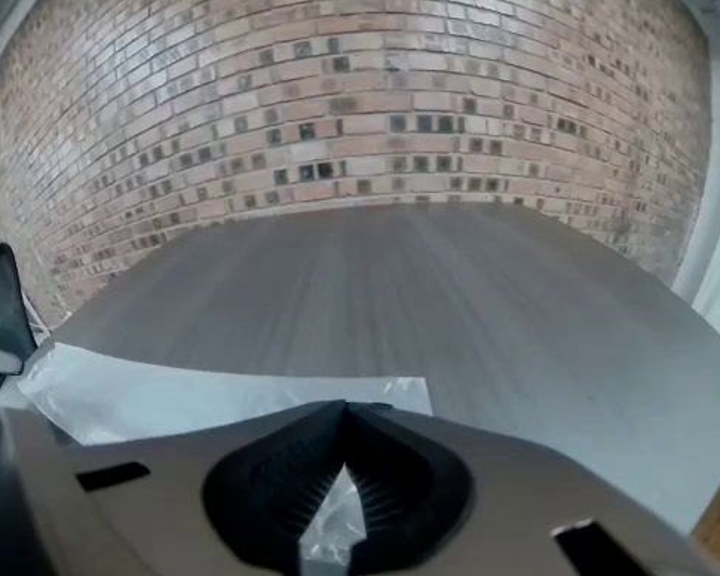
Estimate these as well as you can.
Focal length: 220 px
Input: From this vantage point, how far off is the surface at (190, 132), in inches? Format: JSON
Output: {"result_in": 19}
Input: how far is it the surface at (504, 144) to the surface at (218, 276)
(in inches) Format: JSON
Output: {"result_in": 33}
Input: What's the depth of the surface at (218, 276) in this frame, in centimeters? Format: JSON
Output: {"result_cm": 32}
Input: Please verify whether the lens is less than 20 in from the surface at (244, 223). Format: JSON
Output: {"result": false}
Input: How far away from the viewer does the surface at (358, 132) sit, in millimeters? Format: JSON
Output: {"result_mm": 551}
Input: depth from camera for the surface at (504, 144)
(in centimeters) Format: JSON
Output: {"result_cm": 57}
